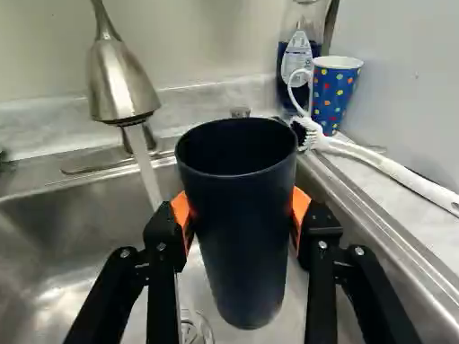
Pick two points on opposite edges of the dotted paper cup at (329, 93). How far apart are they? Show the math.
Real span ~ 7.4 cm
Edges: (312, 87), (349, 100)
Span in pixels = sqrt((349 - 312)**2 + (100 - 87)**2) = 39 px
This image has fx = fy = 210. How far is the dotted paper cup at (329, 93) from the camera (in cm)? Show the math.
Depth = focal length * real span / span in pixels = 210 * 7.4 / 39 = 39.8 cm
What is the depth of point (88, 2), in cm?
34.9
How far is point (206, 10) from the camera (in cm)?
41.0
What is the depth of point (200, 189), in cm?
10.8
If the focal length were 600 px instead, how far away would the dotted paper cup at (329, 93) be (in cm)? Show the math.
Depth = focal length * real span / span in pixels = 600 * 7.4 / 39 = 113.8 cm
